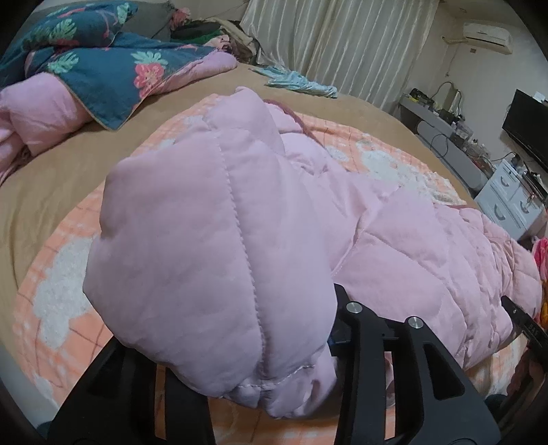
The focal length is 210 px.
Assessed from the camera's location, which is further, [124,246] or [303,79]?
[303,79]

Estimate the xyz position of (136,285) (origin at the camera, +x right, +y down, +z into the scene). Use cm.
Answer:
(-3.6, 1.8, 4.5)

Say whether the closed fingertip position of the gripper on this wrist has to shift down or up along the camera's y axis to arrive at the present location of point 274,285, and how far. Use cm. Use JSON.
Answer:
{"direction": "up", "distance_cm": 1.7}

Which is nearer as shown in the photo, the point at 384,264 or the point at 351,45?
the point at 384,264

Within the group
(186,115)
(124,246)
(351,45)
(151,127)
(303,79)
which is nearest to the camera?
(124,246)

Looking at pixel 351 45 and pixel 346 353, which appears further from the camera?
pixel 351 45

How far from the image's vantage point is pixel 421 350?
50 millimetres

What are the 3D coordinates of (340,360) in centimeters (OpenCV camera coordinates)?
(2.5, 5.4, 6.3)

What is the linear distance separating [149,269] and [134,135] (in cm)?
46.0

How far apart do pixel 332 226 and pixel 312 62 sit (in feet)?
8.95

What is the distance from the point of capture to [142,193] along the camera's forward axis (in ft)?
0.17

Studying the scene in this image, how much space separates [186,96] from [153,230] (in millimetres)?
718

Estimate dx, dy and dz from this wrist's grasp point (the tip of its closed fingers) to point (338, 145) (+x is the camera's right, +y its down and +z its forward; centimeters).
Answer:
(17.8, -23.4, 40.7)

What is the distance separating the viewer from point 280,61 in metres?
2.06

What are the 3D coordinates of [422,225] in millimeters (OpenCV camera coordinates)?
(137, 6, 159)

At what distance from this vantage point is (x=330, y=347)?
0.06 m

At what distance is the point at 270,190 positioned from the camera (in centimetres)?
6.3

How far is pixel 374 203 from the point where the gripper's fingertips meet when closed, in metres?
0.11

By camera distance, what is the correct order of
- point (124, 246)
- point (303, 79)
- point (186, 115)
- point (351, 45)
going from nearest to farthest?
point (124, 246) < point (186, 115) < point (303, 79) < point (351, 45)

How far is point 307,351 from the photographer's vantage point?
55 mm

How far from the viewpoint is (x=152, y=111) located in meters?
0.46

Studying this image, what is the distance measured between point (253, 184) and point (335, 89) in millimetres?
1452

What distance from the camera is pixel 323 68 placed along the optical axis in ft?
6.84

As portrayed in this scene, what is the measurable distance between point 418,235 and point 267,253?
15.2 cm

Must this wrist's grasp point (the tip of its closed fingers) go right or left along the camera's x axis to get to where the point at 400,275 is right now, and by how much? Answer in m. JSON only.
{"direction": "right", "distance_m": 0.084}

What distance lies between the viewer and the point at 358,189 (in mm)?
180

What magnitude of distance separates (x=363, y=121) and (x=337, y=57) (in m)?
1.92
